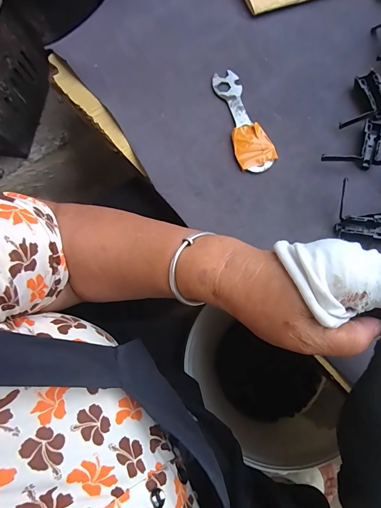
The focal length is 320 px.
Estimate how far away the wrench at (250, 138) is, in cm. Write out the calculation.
Edge pixels: (215, 73), (264, 171)
Actual size across the line of sight ≈ 11.2 cm
Apparent size = √((264 - 215)² + (171 - 73)²) = 110 px
Distance = focal length × actual size / apparent size = 320 × 11.2 / 110 = 32.6 cm
